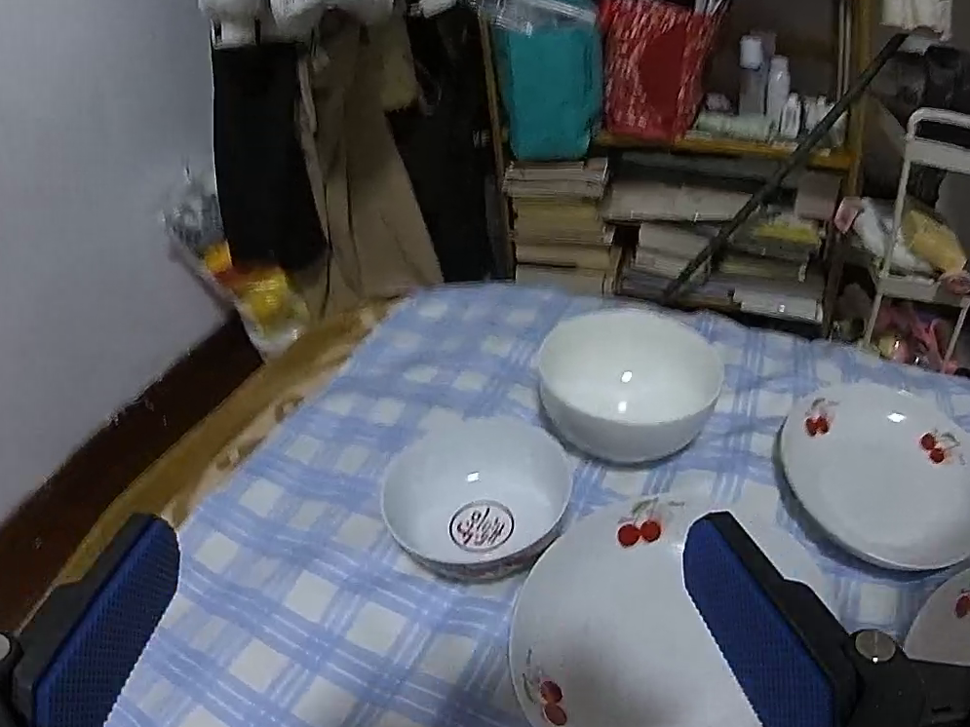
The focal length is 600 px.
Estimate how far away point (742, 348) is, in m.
0.493
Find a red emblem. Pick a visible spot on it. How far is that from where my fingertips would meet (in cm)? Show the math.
Where the fingertips would meet: at (430, 501), depth: about 13.1 cm
Red emblem: at (479, 512), depth: about 38.5 cm
Forward = object depth - fingertip depth = 38.5 - 13.1 = 25.4 cm
Right of the fingertips: about 3.1 cm
Down from the fingertips: about 7.5 cm
Total distance = sqrt(forward^2 + right^2 + down^2) = sqrt(25.4^2 + 3.1^2 + 7.5^2) = 26.7 cm
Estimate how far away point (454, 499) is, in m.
0.394
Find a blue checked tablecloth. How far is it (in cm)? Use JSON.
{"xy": [284, 684], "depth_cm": 30.5}
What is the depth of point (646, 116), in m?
0.960
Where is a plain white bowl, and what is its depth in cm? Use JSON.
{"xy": [628, 384], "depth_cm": 46.0}
